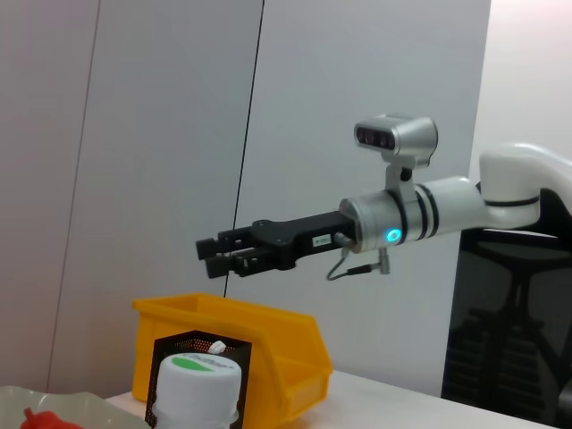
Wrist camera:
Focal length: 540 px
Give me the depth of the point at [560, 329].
5.1 feet

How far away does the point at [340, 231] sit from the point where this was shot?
1.6 feet

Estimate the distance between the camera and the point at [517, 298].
5.5 feet

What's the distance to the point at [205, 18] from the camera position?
2.8 feet

